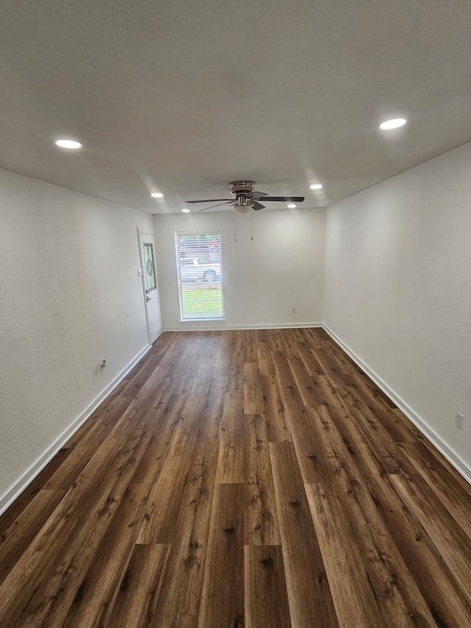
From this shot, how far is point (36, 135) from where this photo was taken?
164cm

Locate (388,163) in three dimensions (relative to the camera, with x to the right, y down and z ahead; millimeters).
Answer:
(1283, -1258, 2623)

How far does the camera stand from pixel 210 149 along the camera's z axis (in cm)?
202

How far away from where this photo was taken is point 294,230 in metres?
6.04

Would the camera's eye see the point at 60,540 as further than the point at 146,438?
No

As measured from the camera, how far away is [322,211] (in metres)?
5.98

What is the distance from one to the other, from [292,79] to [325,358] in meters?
4.03

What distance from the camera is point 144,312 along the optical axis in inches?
209

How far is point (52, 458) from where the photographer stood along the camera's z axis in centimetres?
267

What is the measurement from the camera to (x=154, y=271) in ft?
19.4

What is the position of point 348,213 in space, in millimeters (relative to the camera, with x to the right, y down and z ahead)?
(1702, -1505, 4705)

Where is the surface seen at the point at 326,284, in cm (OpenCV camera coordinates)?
(180, -58, 612)

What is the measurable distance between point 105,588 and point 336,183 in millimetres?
3869

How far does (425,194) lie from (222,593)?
3202mm

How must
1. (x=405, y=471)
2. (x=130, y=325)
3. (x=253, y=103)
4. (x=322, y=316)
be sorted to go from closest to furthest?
(x=253, y=103) < (x=405, y=471) < (x=130, y=325) < (x=322, y=316)

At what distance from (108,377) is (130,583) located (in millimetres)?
2554

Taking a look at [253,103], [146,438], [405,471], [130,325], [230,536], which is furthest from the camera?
[130,325]

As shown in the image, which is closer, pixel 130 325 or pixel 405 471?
pixel 405 471

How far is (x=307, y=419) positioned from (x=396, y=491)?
3.39 ft

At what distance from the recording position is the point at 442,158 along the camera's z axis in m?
2.42

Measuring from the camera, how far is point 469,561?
5.53 ft

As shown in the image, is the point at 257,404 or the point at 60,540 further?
the point at 257,404

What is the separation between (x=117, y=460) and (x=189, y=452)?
60 cm
